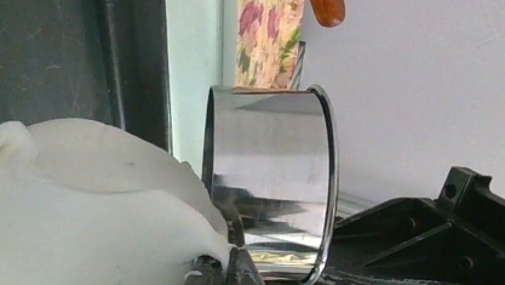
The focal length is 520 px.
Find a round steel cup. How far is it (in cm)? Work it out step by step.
Pixel: (274, 171)
Edges: (268, 279), (271, 91)
Apparent size = sqrt((271 - 268)^2 + (279 - 91)^2) = 188 px
True size ≈ 6.1 cm
Distance = focal length * true size / apparent size = 520 * 6.1 / 188 = 16.9 cm
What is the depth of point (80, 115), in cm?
26.2
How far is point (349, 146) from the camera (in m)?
0.863
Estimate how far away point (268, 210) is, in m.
0.156
